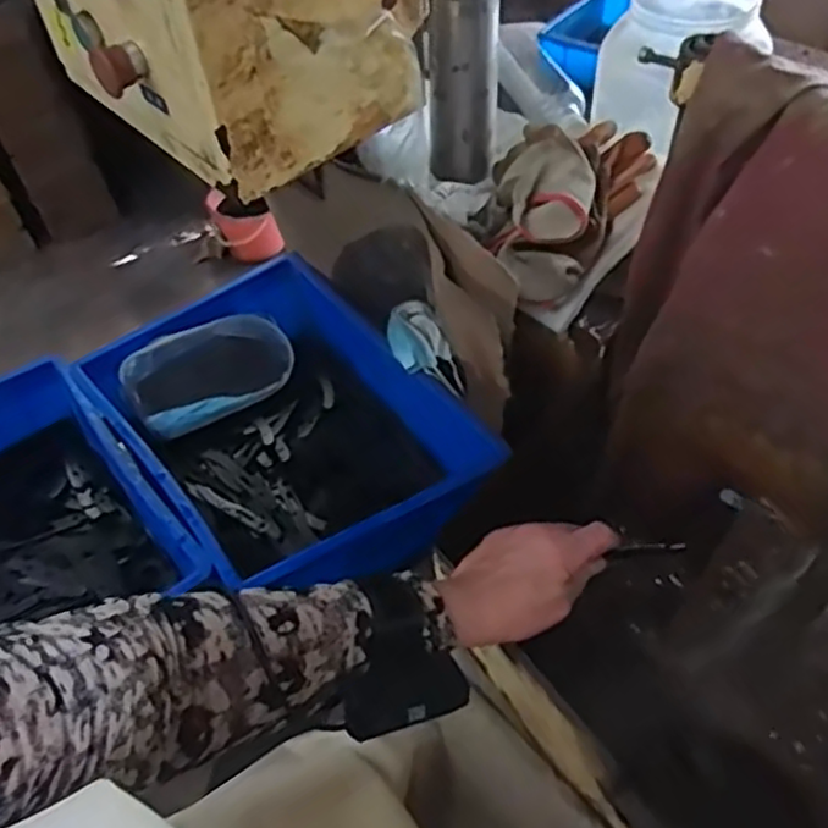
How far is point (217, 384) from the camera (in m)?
0.926
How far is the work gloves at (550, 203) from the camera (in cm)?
74.0
